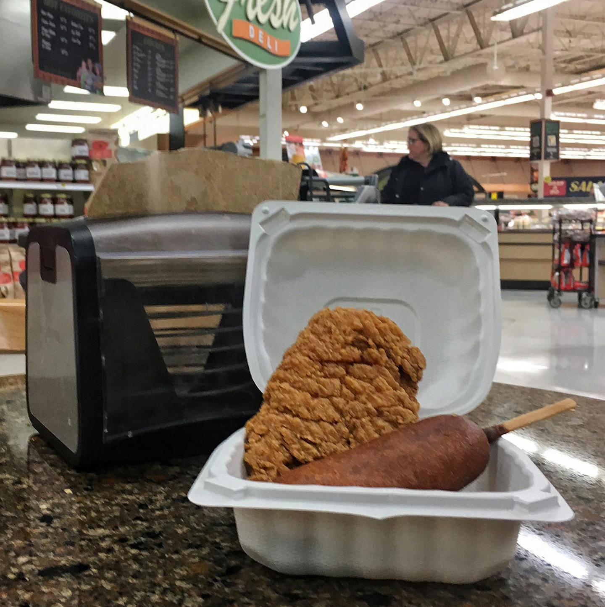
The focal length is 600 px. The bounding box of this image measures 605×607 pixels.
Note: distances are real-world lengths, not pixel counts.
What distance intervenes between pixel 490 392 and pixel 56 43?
290cm

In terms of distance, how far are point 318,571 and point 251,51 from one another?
1.74 m

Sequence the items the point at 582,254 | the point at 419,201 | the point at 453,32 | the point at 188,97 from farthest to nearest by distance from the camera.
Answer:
the point at 453,32 → the point at 582,254 → the point at 188,97 → the point at 419,201

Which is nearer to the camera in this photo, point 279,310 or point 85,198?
point 279,310

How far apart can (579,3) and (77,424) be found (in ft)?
36.0

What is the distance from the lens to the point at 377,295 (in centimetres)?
84

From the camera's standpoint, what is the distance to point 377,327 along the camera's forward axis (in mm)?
657

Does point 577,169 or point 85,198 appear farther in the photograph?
point 577,169

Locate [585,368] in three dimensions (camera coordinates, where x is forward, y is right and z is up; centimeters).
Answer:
(327, 153, -35)

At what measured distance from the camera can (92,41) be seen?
329 centimetres

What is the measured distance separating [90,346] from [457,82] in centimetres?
1217

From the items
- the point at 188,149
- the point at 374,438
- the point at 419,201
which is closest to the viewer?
the point at 374,438

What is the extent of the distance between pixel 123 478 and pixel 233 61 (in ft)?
12.0

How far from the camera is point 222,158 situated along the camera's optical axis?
2.77 feet

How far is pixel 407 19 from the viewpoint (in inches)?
399

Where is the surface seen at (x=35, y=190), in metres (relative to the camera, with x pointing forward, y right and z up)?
(4.78, -2.12, 0.89)

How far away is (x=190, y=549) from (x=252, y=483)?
13 cm

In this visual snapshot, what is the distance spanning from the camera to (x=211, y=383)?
2.62 ft

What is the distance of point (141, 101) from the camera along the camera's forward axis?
3.64 m

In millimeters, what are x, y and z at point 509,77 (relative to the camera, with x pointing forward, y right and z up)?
(11398, 3913, 4258)

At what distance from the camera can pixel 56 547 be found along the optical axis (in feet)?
1.76

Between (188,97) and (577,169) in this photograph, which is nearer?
(188,97)

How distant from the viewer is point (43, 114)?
20.3 feet
